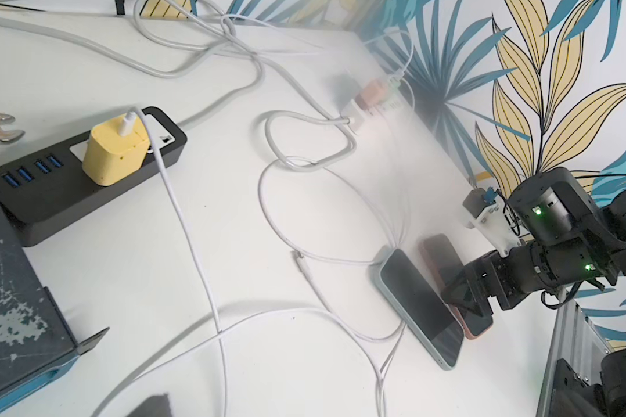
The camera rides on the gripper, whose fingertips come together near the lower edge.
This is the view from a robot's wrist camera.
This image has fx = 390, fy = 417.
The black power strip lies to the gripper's left.
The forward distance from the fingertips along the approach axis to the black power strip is 19.3cm.
